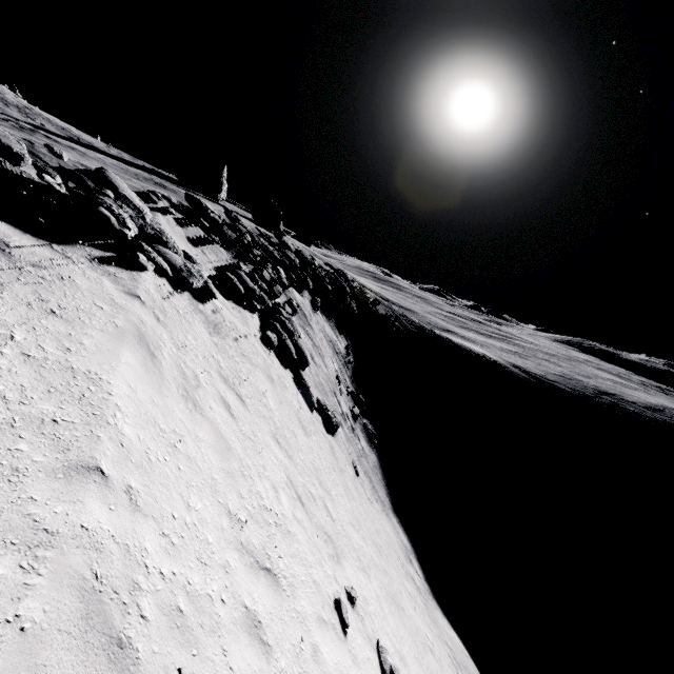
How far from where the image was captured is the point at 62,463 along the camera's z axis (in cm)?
327

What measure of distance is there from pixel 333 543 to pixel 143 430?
7.04 meters

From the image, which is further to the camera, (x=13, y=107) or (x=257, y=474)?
(x=13, y=107)

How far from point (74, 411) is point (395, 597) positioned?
13.5 meters

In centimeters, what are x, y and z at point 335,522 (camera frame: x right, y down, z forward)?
(-5, 582, 1055)

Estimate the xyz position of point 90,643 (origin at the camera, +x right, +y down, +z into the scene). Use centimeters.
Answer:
(-185, 230, 252)

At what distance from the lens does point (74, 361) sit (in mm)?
4340

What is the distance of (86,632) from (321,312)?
23.6 meters

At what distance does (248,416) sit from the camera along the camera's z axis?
27.9ft

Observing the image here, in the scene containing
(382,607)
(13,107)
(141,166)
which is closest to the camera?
(382,607)

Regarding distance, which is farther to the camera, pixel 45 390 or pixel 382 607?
pixel 382 607

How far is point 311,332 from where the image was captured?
69.5 ft

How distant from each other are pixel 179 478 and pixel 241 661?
7.30ft

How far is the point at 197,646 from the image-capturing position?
3.41 meters

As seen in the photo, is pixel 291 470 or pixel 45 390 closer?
pixel 45 390

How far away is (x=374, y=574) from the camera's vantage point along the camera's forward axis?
11.6m

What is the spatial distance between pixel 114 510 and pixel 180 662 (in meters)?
1.53

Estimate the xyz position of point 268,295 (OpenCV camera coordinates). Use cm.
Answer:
(-368, -222, 1797)

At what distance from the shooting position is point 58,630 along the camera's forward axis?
2389mm

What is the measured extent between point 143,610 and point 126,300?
5.04 metres

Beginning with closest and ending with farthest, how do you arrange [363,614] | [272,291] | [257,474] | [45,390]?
[45,390], [257,474], [363,614], [272,291]

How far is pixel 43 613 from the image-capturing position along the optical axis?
2402mm

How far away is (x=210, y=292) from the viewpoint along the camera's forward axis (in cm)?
1048
